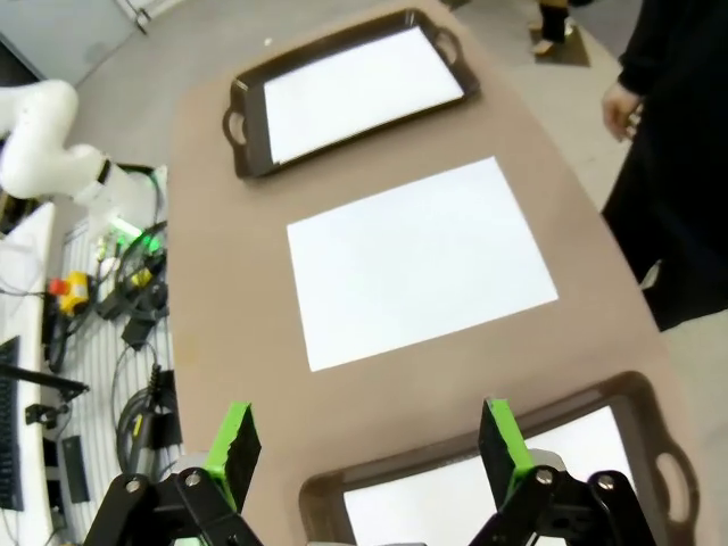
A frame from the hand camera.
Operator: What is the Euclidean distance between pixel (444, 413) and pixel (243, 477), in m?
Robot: 0.291
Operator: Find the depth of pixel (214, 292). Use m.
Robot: 0.507
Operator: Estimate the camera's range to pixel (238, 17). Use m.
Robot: 2.067
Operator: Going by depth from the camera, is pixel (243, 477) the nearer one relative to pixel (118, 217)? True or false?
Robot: True
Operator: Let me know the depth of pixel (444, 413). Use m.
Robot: 0.373
